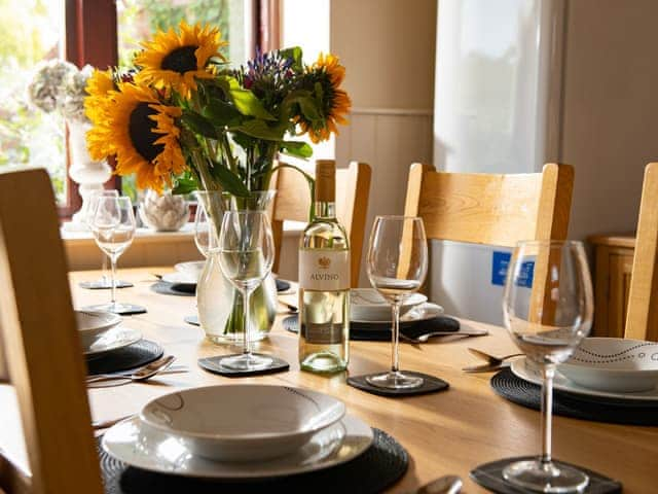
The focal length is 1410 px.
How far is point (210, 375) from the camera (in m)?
1.938
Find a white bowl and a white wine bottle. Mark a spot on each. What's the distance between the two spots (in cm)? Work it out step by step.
White bowl: pixel (243, 420), depth ≈ 157.5 cm
White wine bottle: pixel (324, 283), depth ≈ 187.9 cm
Difference in the image plane ≈ 17.0 cm
Depth difference = 187.9 - 157.5 = 30.4 cm
Straight-line distance = √(difference in the image plane² + depth difference²) = √(17.0² + 30.4²) = 34.8 cm
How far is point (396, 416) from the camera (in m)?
1.702
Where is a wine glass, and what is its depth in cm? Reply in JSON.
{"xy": [548, 340], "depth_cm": 141.8}
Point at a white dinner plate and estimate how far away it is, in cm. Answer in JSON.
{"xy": [190, 464], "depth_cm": 143.5}
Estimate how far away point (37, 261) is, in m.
1.297
